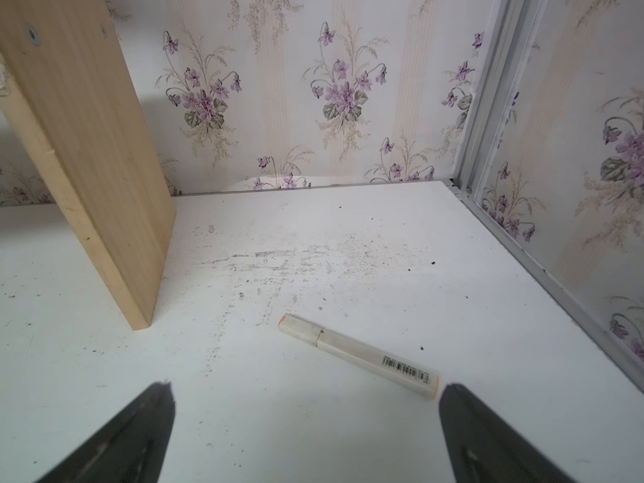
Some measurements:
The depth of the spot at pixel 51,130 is 0.150 meters.
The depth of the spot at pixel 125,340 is 0.234 meters.
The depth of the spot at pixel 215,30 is 0.373 meters.
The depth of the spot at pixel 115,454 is 0.066 meters.
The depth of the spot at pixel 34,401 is 0.193 meters.
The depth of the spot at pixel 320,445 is 0.181 meters.
